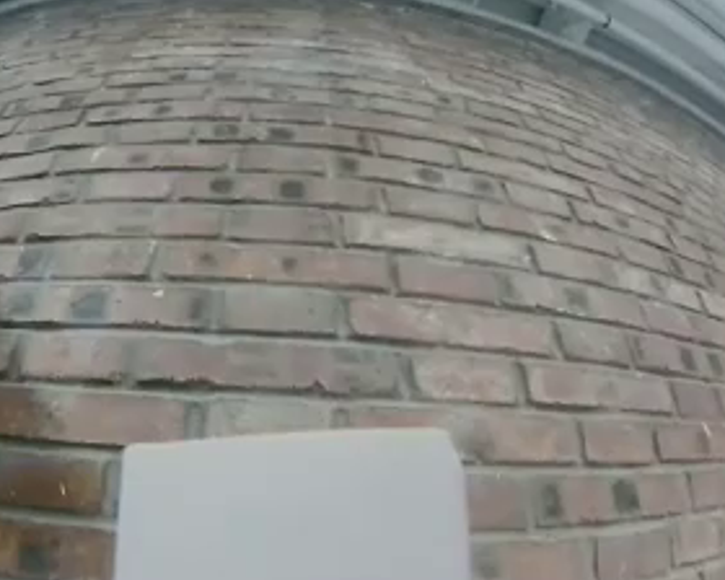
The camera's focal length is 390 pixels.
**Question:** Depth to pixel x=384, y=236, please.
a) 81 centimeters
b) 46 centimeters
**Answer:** b

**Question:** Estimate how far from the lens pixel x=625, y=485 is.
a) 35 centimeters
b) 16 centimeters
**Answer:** a

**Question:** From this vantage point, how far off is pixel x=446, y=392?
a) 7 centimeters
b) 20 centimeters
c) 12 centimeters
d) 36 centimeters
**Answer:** d

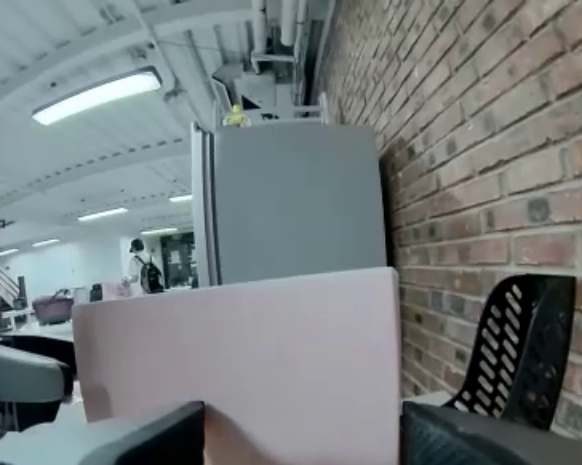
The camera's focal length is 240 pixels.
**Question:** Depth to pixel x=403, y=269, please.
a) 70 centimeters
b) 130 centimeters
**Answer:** a

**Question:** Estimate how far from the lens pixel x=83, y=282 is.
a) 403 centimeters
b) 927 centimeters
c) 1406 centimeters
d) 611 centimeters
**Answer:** a

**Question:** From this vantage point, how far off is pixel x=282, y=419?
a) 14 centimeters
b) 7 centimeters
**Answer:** b

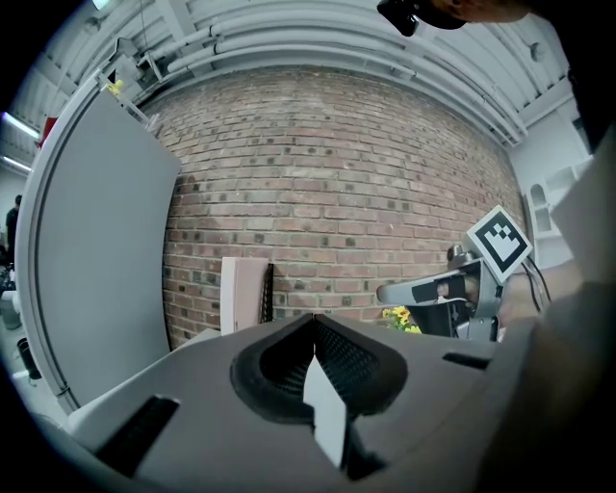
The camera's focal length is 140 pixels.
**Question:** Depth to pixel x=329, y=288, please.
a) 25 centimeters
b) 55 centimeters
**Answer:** b

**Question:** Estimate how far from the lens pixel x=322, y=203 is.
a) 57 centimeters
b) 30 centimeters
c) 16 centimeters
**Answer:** a

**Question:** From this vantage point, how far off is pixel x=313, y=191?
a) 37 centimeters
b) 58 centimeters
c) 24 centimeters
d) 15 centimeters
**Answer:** b

